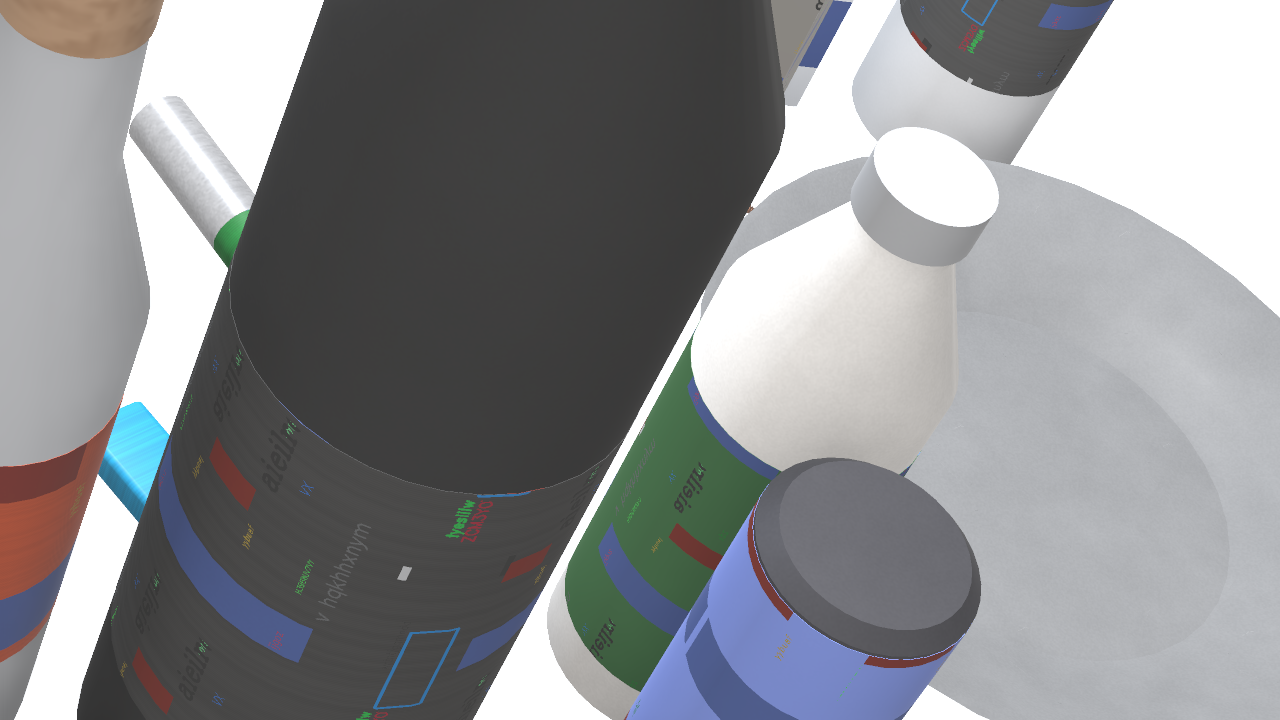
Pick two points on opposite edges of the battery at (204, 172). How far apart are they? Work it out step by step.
Actual span ≈ 1.8 cm
Endpoints: (174, 196), (226, 157)
Span in the image = √((226 - 174)² + (196 - 157)²) = 65 px
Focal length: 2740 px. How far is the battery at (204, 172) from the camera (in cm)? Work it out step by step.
Depth = focal length · actual span / span in the image = 2740 · 1.8 / 65 = 75.9 cm
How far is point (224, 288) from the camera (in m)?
0.550
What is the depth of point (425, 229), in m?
0.482
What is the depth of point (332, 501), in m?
0.535
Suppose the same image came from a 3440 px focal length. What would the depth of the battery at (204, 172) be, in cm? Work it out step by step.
Depth = focal length · actual span / span in the image = 3440 · 1.8 / 65 = 95.3 cm
